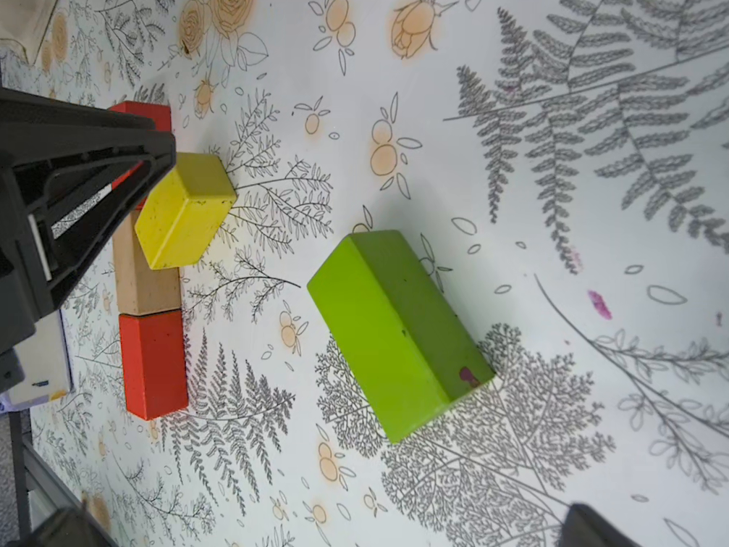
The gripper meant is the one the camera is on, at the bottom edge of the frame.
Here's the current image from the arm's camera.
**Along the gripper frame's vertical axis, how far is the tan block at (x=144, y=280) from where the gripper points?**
Down: 2.2 inches

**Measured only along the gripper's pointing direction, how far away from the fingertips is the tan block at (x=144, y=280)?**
7.6 inches

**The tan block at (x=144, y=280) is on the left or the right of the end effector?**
Left

